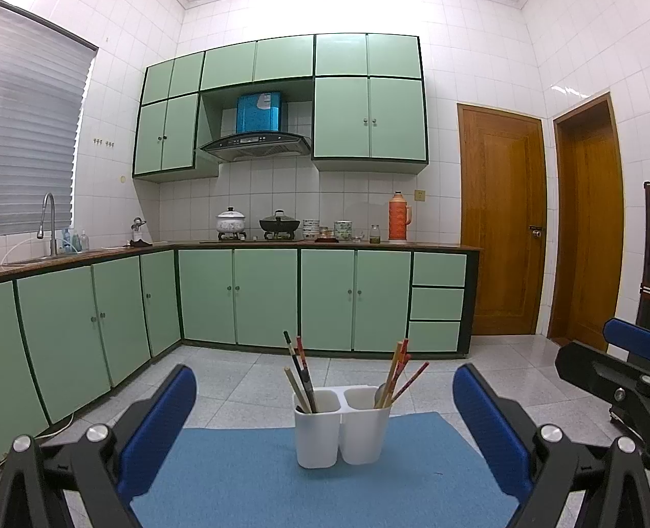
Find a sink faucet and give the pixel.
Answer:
(52, 242)

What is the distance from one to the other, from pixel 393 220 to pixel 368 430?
170.8 centimetres

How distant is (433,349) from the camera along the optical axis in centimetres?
199.7

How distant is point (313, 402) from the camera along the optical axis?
39.7 cm

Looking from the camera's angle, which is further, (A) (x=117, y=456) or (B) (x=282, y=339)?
(B) (x=282, y=339)

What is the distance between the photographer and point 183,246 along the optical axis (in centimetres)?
211.2

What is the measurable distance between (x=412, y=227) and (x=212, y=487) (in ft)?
7.740

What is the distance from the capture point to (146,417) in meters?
0.077

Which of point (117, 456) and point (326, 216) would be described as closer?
point (117, 456)

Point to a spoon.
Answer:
(381,394)

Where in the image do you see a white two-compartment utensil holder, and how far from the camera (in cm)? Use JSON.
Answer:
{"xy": [341, 427], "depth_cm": 42.9}

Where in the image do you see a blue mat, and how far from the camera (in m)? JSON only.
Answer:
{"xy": [323, 513], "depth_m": 0.331}

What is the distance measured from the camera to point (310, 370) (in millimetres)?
1890

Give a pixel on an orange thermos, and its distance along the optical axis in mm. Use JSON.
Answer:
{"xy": [400, 216], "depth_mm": 1981}

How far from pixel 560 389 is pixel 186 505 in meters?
1.999

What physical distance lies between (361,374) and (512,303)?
1.609m

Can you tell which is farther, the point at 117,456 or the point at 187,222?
the point at 187,222

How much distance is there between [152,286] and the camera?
72.03 inches

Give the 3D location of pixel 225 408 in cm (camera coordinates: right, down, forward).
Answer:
(-49.8, 71.3, 139.4)

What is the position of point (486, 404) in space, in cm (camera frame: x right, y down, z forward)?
(5.2, 4.4, 8.4)

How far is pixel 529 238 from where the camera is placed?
2364 millimetres

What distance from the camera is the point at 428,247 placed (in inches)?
75.86
